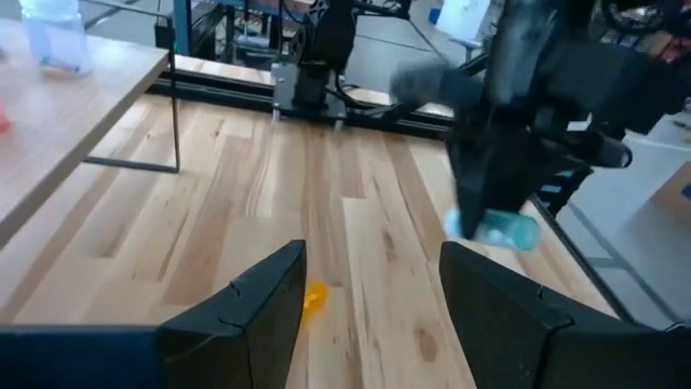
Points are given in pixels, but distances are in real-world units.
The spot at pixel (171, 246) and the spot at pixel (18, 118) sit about 7 in from each other.
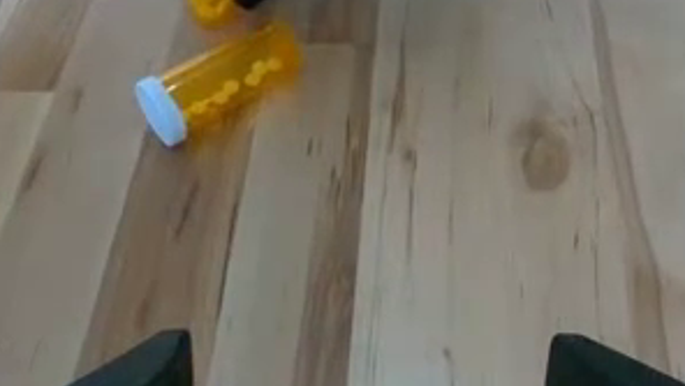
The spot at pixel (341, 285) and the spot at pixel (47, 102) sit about 6 in from each other.
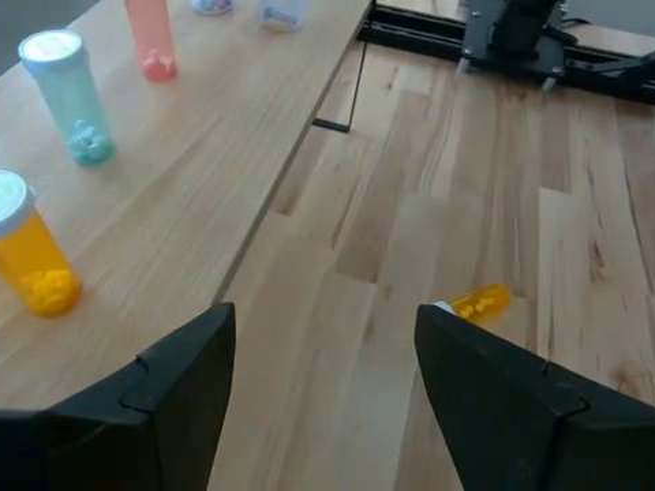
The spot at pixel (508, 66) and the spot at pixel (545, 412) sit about 24 in from each other.
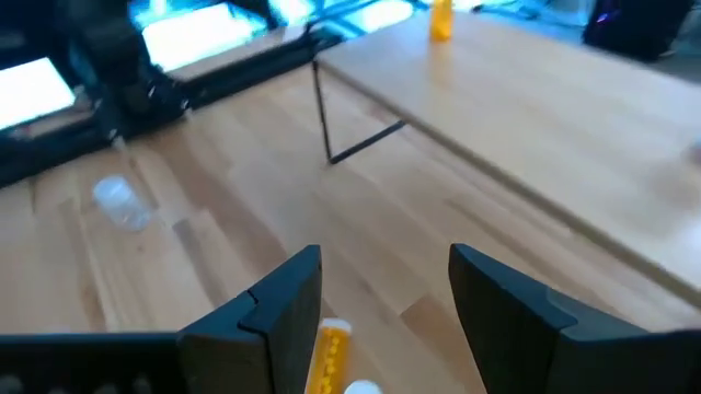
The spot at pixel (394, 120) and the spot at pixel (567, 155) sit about 12 in from each other.
